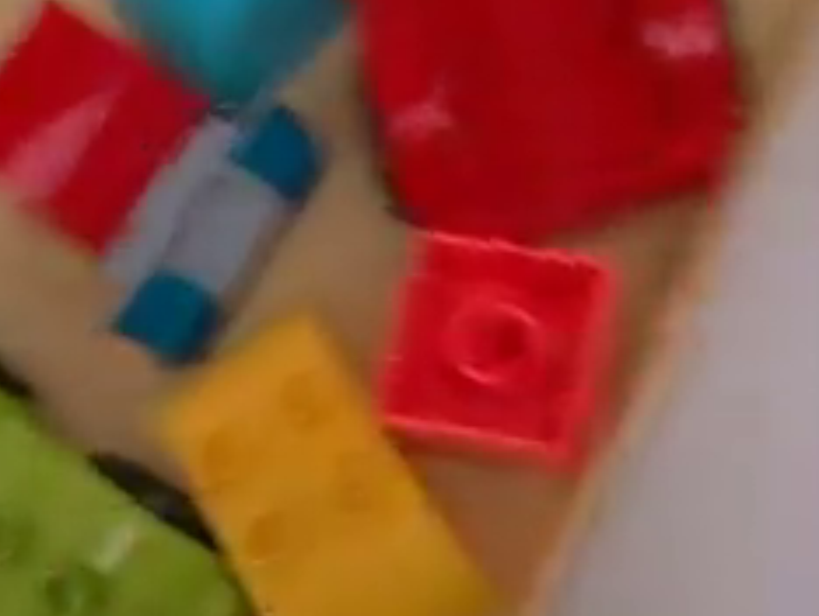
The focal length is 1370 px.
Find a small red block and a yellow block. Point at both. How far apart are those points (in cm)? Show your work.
Small red block: at (502, 348), depth ≈ 21.4 cm
Yellow block: at (320, 502), depth ≈ 21.5 cm
Gap across the image ≈ 3.7 cm
Depth gap = 21.5 - 21.4 = 0.1 cm
Total distance = √(gap across the image² + depth gap²) = √(3.7² + 0.1²) = 3.7 cm
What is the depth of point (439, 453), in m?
0.225
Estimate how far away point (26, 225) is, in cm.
25.9
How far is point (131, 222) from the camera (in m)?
0.235
